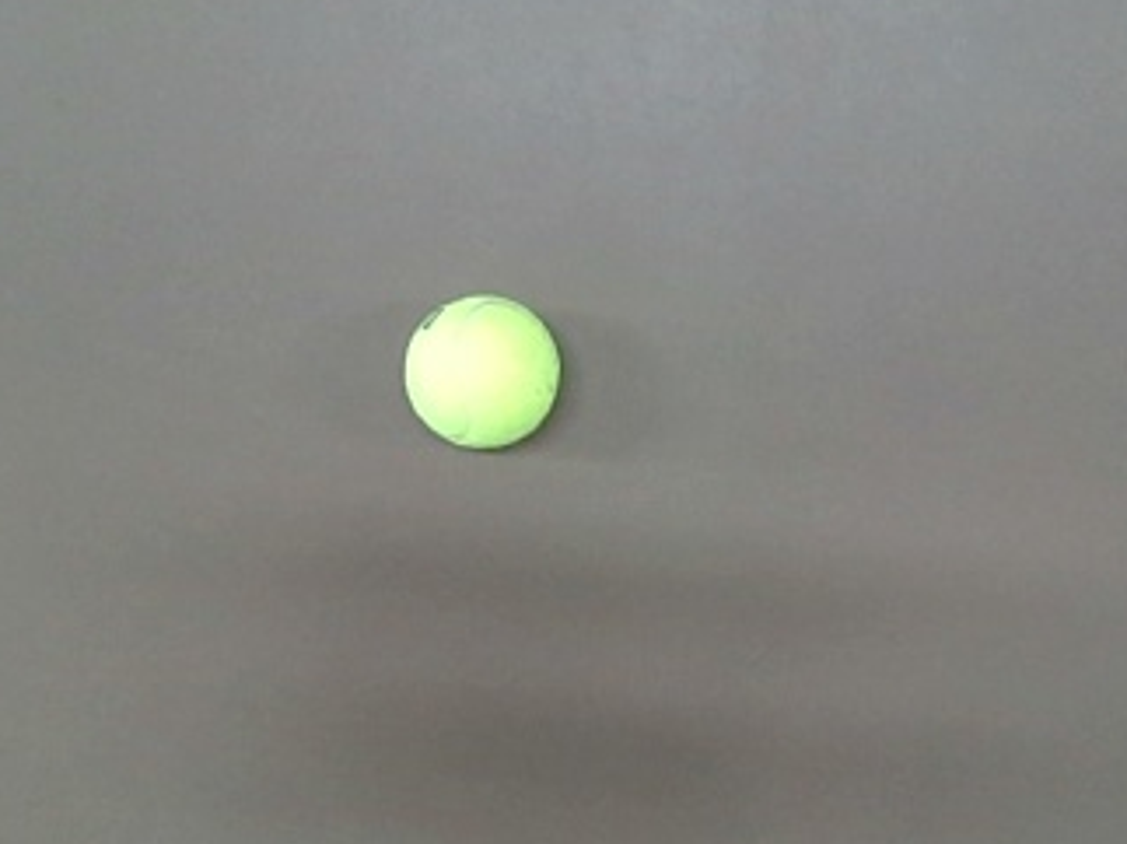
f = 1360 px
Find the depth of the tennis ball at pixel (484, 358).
Roughly 563 mm.
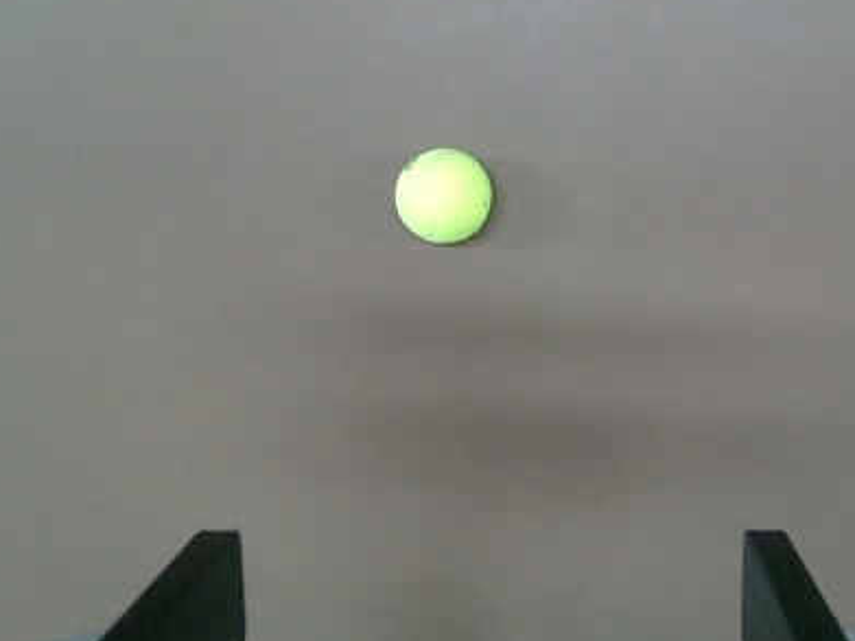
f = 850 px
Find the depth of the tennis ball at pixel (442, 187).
Roughly 570 mm.
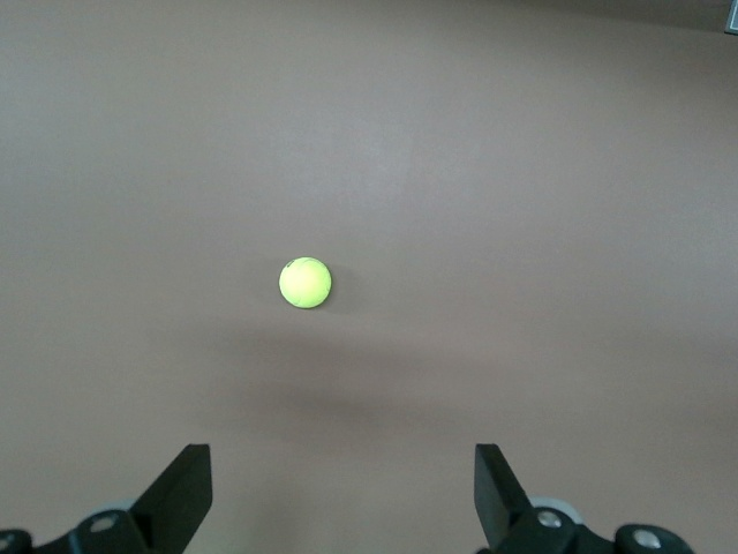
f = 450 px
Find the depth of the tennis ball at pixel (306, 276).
Roughly 560 mm.
